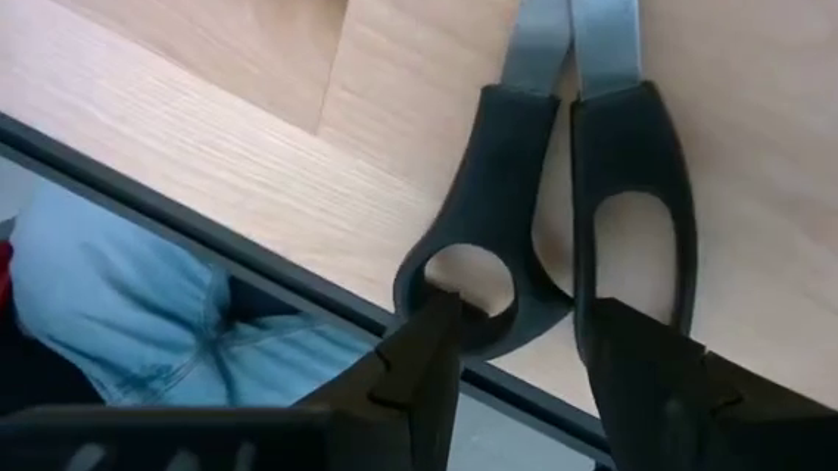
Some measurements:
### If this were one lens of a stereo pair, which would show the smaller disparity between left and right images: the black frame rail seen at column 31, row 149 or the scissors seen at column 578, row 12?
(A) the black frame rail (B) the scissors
A

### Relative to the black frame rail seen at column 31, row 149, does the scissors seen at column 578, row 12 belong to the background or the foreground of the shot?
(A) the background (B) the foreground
B

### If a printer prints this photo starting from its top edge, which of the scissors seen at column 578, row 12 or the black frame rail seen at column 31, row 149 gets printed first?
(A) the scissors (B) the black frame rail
A

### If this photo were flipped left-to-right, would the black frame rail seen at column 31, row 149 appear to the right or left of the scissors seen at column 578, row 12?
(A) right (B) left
A

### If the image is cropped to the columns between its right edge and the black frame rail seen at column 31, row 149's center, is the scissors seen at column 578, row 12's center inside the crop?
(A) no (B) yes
B

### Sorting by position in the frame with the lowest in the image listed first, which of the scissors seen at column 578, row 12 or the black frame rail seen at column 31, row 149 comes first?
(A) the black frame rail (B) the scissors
A

